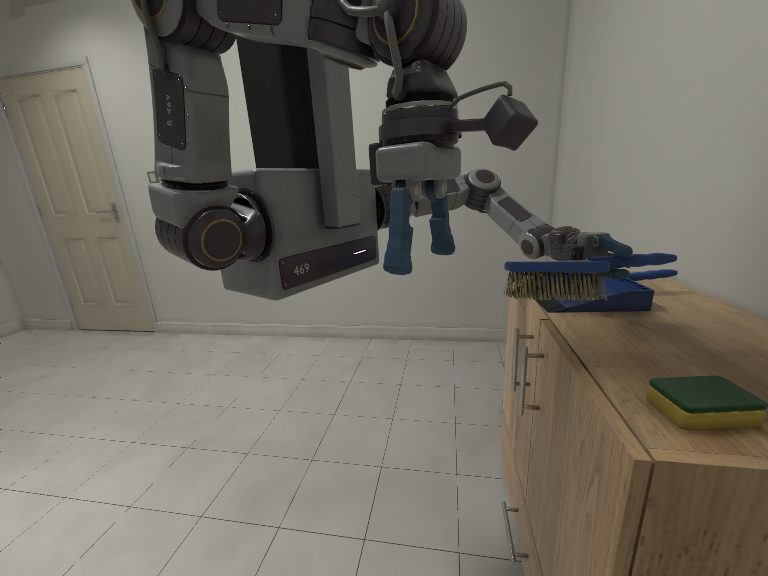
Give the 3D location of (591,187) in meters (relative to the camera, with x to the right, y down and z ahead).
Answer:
(0.932, -0.451, 1.532)

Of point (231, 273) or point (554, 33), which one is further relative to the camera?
point (554, 33)

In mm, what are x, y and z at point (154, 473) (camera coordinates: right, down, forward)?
(-957, 774, 1422)

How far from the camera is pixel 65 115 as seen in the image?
2.489 m

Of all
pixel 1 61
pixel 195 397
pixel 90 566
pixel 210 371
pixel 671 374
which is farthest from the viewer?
pixel 1 61

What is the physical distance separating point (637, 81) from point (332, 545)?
1842 millimetres

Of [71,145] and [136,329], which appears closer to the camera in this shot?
[71,145]

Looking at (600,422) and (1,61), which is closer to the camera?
(600,422)

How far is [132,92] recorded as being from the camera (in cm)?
234.4

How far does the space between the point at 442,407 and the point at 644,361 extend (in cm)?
128.4

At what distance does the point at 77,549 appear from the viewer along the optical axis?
3.703 ft

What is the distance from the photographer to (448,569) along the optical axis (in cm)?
100.8

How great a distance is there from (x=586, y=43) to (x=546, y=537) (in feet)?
6.456

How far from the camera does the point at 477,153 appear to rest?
207.4 cm

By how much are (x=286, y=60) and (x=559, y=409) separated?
0.755m

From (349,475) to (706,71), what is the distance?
1671 millimetres

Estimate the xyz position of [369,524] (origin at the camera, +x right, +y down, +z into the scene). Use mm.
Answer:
(-49, 801, 1156)

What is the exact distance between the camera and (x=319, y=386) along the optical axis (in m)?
1.980

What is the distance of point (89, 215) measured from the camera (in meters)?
2.701

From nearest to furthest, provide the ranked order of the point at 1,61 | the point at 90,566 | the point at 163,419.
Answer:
the point at 90,566 < the point at 163,419 < the point at 1,61

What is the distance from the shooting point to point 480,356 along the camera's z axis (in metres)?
2.211

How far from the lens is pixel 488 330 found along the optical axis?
7.801 feet

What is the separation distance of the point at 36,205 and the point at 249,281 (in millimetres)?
3432
